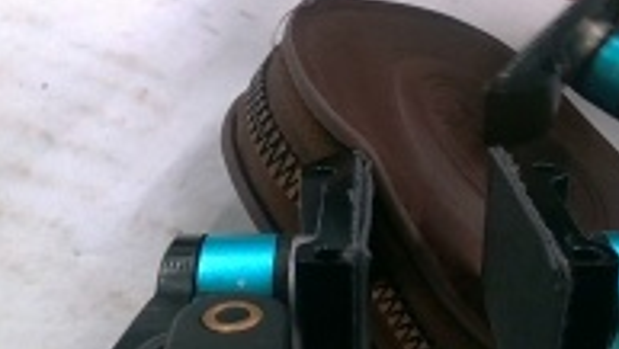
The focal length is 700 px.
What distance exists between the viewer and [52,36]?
180 millimetres

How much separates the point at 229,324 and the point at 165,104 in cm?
11.6

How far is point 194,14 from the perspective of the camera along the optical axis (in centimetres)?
20.4

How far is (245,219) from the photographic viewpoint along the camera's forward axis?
156 millimetres

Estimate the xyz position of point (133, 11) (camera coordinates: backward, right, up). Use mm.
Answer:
(-196, -48, 44)

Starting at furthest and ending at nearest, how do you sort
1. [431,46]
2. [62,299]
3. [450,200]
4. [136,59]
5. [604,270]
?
[136,59] → [431,46] → [62,299] → [450,200] → [604,270]

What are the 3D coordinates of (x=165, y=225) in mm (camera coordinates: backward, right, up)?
(-149, -30, -11)

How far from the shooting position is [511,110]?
0.420 feet

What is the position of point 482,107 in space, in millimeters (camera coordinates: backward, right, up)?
(-141, 36, 14)

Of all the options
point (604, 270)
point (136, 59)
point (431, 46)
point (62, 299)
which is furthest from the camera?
point (136, 59)

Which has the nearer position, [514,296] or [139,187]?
[514,296]

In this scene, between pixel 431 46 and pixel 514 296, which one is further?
pixel 431 46

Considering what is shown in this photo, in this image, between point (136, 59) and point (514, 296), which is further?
point (136, 59)

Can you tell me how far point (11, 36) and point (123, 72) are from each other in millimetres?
27

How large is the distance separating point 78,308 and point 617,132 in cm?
18.5

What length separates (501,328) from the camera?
0.089 metres

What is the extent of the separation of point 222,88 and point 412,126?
0.079 meters

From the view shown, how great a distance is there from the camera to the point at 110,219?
0.480 ft

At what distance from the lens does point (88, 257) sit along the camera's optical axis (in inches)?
5.44

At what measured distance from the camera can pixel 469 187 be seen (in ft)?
0.377

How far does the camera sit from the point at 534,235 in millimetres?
77

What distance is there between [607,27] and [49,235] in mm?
117

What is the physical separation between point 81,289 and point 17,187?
1.09 inches
